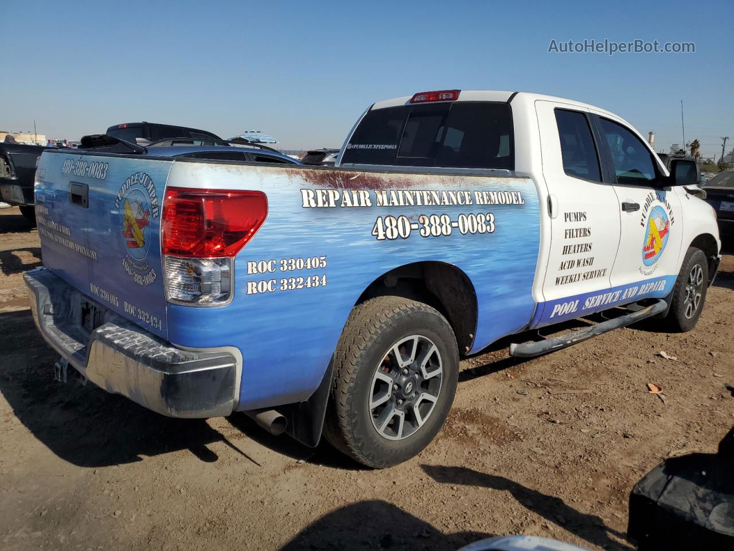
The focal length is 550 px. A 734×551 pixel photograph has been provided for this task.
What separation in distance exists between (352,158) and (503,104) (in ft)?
4.83

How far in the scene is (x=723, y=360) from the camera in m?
4.93

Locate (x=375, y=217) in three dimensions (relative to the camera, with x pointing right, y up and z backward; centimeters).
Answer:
(4, 27, -259)

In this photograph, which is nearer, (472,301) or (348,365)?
(348,365)

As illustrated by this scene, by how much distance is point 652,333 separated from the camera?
566 cm

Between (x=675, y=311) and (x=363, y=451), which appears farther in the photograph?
(x=675, y=311)

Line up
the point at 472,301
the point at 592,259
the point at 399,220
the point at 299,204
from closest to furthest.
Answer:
1. the point at 299,204
2. the point at 399,220
3. the point at 472,301
4. the point at 592,259

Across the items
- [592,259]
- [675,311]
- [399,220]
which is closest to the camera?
[399,220]

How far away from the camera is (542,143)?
12.0 feet

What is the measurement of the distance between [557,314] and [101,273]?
285 cm

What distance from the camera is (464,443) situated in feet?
10.8

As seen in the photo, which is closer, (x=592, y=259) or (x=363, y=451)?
(x=363, y=451)

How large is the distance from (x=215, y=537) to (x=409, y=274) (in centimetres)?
161

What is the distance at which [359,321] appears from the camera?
8.81 feet

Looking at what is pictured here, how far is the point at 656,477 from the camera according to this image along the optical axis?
164 centimetres

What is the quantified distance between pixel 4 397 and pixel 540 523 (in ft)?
11.3

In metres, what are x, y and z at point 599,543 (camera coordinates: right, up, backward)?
(1.04, -1.19, -2.46)

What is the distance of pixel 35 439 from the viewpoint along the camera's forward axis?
10.5 feet

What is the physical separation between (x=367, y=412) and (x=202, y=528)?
91 centimetres

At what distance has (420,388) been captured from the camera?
10.0 ft

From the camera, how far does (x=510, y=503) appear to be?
8.95 ft

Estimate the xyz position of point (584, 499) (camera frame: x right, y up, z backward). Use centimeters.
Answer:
(110, -113, -278)

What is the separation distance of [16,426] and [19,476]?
0.62 m
